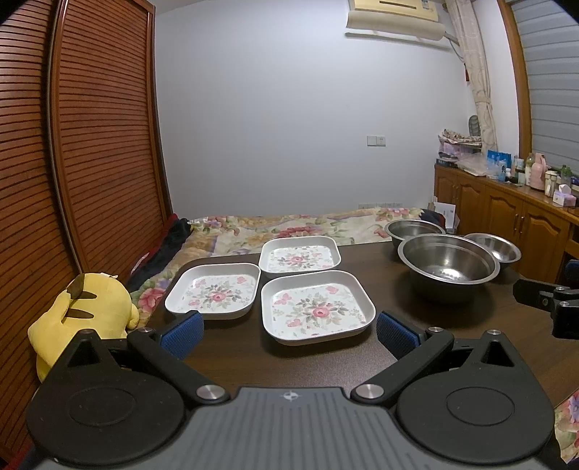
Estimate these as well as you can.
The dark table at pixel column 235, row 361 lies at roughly 308 mm from the camera.
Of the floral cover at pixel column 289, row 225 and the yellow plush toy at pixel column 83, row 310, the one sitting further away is the floral cover.
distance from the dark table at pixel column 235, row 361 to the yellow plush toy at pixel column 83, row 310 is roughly 547 mm
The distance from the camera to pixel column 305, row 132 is 2035 mm.
